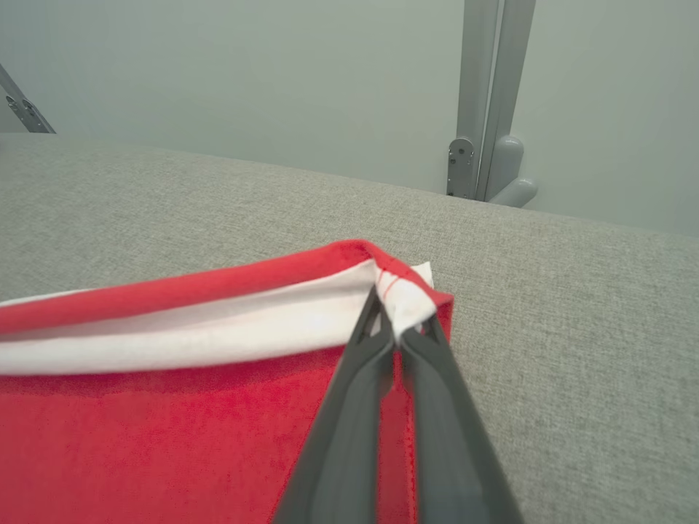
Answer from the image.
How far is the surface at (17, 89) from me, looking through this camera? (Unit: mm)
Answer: About 814mm.
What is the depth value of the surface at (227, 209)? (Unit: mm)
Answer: 237mm.
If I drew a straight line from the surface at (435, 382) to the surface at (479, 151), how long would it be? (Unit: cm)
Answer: 49.6cm
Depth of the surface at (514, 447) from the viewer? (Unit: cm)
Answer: I'd estimate 11.7cm.
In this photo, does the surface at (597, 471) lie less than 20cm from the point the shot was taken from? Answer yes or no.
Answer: Yes
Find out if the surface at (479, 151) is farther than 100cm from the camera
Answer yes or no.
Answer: No
